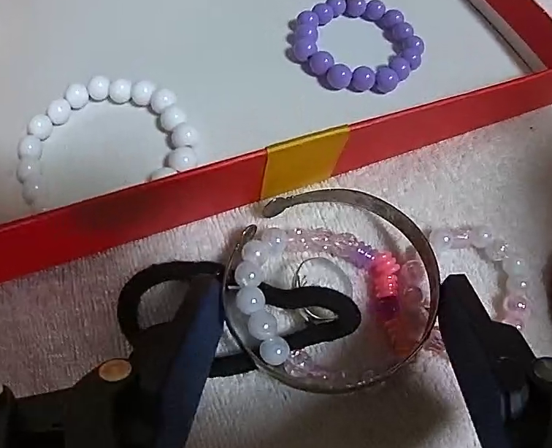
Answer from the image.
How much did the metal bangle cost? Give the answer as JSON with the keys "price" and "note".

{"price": null, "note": "The price of the bangle can't be told from the photo."}

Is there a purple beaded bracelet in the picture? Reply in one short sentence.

Yes, there is a purple beaded bracelet.

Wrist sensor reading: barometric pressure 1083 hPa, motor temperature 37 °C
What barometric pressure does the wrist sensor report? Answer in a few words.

1083 hPa

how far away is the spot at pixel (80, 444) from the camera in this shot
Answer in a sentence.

Judging by eye, the spot at pixel (80, 444) is 0.064m from the camera.

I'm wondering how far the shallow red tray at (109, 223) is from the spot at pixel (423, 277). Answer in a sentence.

In the real scene, the spot at pixel (423, 277) and the shallow red tray at (109, 223) are separated by 0.096m, point to point.

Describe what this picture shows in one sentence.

A gripper's dark fingers are around an open metal bangle that lies with beaded bracelets and a black band on a pale fabric surface, next to a red-edged tray holding a white and a purple beaded bracelet.

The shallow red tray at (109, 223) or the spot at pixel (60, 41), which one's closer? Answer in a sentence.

Looking at the spot at pixel (60, 41) and the shallow red tray at (109, 223), the camera sits closer to the shallow red tray at (109, 223).

